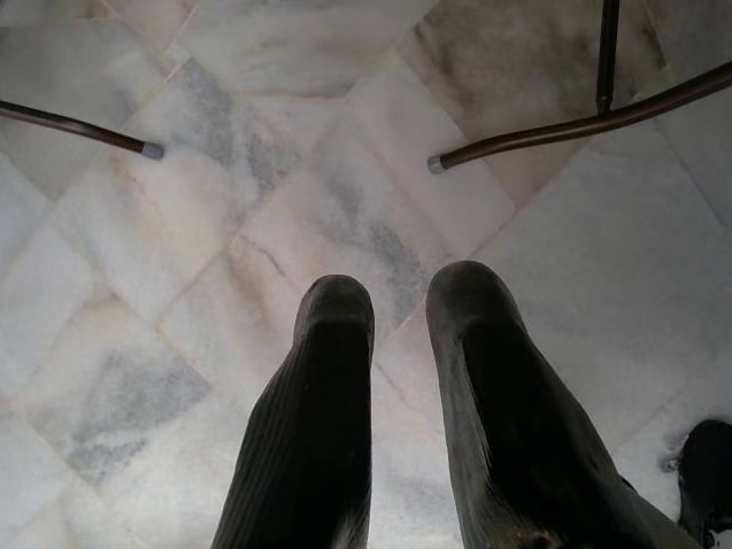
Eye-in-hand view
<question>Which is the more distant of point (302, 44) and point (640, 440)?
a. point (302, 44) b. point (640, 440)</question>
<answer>a. point (302, 44)</answer>
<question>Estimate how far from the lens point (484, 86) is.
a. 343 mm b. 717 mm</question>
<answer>b. 717 mm</answer>
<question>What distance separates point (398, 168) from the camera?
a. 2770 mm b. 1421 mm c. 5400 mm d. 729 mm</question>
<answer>d. 729 mm</answer>
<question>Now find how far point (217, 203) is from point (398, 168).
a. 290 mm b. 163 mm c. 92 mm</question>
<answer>a. 290 mm</answer>
